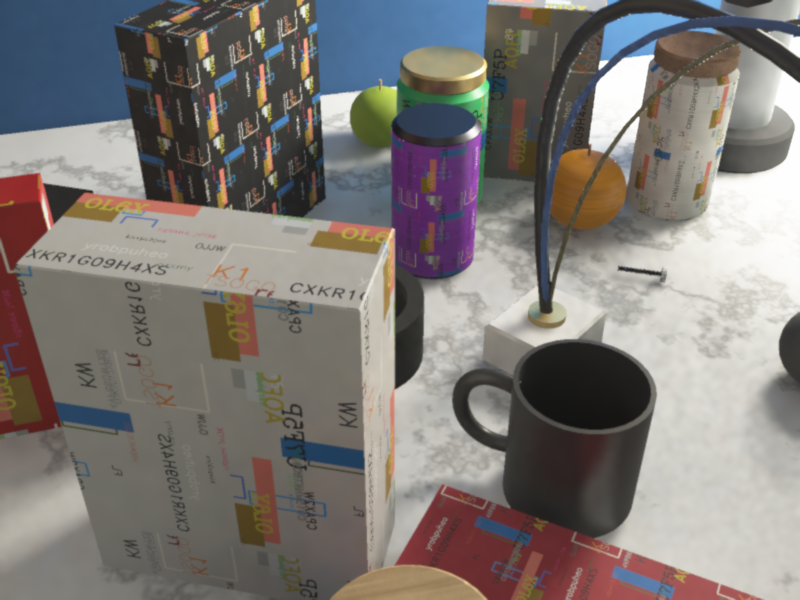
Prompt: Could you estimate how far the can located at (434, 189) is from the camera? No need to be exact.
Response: 67 cm

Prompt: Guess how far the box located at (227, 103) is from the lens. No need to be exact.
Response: 66 cm

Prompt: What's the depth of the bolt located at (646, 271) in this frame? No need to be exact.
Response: 72 cm

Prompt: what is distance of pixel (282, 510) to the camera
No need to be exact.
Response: 44 cm

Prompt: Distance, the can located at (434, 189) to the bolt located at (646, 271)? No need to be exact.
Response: 18 cm

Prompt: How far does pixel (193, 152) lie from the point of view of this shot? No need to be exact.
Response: 65 cm

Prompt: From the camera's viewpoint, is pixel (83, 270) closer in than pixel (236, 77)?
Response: yes

